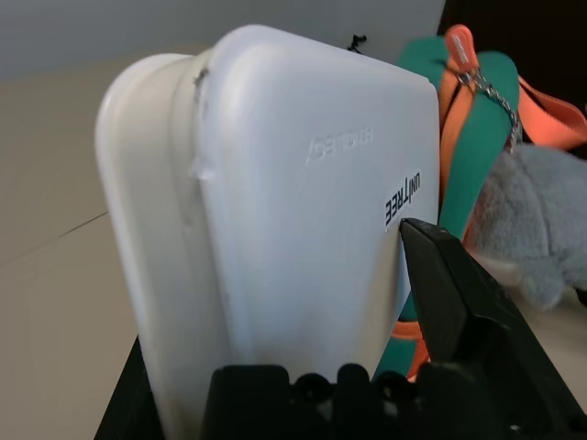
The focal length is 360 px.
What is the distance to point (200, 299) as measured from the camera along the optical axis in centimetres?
6.5

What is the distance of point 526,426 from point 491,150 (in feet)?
0.545

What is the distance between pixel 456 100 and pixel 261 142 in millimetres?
185

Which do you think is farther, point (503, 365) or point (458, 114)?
point (458, 114)

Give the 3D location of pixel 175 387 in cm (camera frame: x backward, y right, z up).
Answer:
(-7.2, -2.3, -3.3)

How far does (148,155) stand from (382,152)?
2.79 inches

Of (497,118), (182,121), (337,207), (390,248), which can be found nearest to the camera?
(182,121)

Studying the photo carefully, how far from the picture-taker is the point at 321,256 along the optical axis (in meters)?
0.079

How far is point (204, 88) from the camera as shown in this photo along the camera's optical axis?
5.5 cm

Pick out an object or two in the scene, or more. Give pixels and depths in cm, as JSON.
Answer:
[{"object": "case", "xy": [276, 230], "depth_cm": 6.5}]

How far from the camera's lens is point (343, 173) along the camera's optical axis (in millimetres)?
87

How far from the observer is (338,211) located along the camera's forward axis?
3.36 inches

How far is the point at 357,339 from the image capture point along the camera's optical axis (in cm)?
10.1

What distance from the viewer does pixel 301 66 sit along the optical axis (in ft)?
0.229

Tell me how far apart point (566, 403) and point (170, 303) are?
0.070 meters

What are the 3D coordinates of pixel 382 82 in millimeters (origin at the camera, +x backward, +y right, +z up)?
(-107, 26, 41)

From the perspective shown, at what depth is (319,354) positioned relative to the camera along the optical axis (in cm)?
8.2

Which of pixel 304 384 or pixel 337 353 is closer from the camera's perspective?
pixel 304 384
